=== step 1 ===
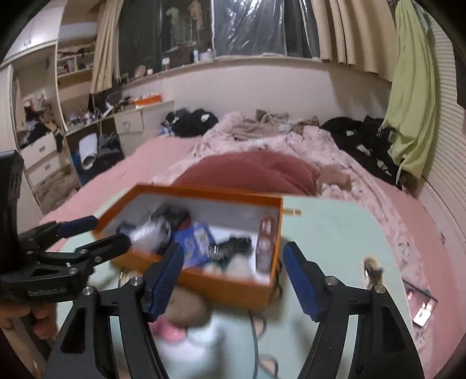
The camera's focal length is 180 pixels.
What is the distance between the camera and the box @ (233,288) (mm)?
136 millimetres, roughly.
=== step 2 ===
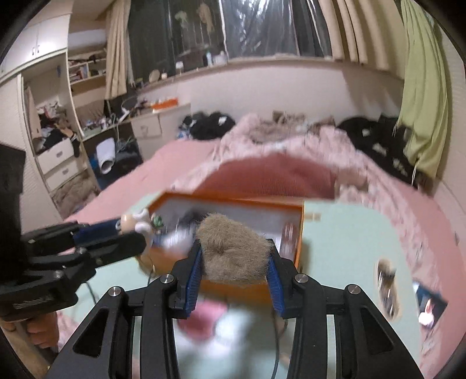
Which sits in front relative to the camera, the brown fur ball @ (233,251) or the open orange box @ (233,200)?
Pretty sure it's the brown fur ball.
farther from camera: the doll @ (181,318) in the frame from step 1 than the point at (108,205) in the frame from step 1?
No
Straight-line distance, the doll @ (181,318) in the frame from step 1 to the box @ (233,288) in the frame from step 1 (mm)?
roughly 63 millimetres
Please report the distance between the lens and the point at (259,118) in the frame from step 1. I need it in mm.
The camera is 1146 millimetres from the point at (259,118) in the frame from step 1.
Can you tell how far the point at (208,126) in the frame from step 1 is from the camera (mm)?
I'd say 1198 millimetres.
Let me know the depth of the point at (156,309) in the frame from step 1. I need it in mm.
62 millimetres from the camera.
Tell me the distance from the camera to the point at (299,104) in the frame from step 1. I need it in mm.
The point at (299,104) in the frame from step 1 sits about 1080 millimetres away.
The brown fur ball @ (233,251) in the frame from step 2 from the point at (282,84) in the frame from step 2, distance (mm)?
I get 1319 millimetres.
